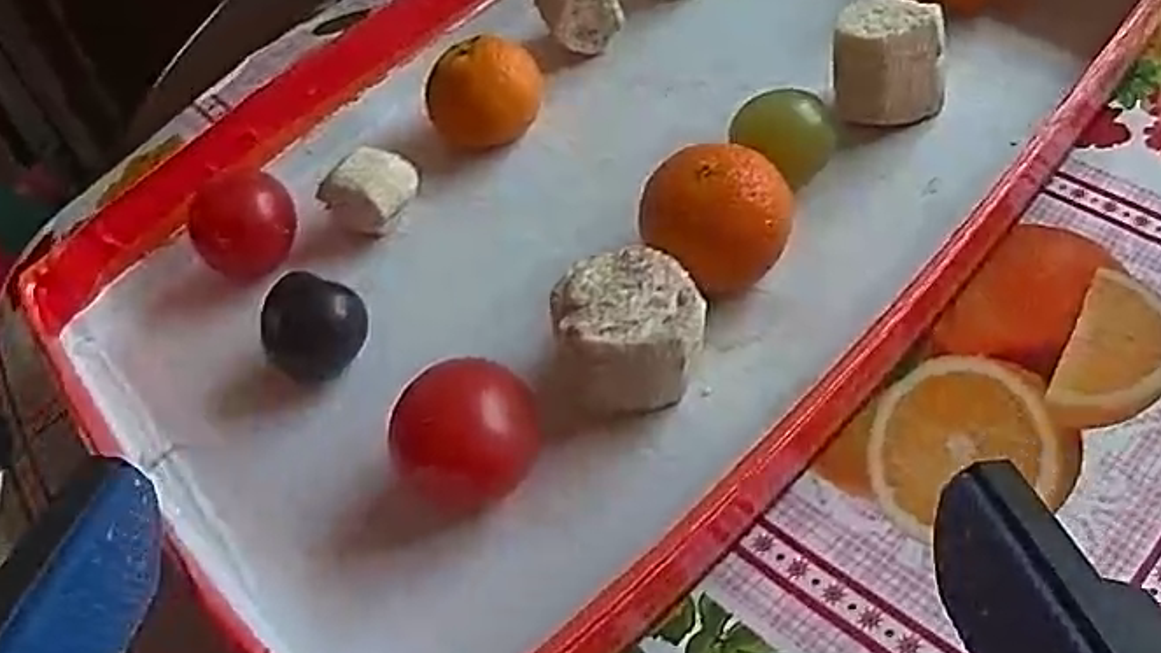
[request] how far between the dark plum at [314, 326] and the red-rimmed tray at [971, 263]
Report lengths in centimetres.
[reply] Around 15.4 centimetres.
